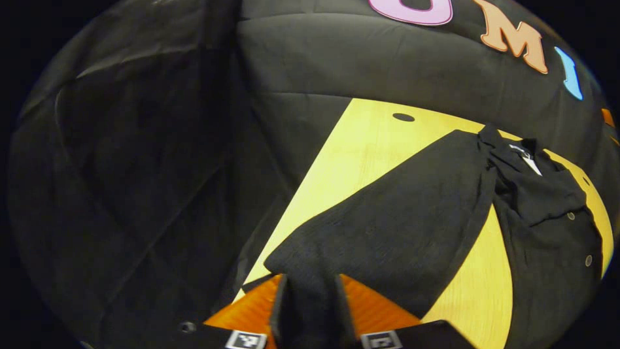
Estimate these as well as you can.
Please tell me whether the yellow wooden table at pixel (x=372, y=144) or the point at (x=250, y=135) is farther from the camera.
the point at (x=250, y=135)
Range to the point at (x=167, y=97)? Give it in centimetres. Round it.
31 centimetres
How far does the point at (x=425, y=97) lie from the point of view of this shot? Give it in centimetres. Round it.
53 centimetres
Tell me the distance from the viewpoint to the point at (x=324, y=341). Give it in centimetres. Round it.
9 centimetres
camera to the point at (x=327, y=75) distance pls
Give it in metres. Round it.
0.59 metres
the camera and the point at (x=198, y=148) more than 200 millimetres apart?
yes
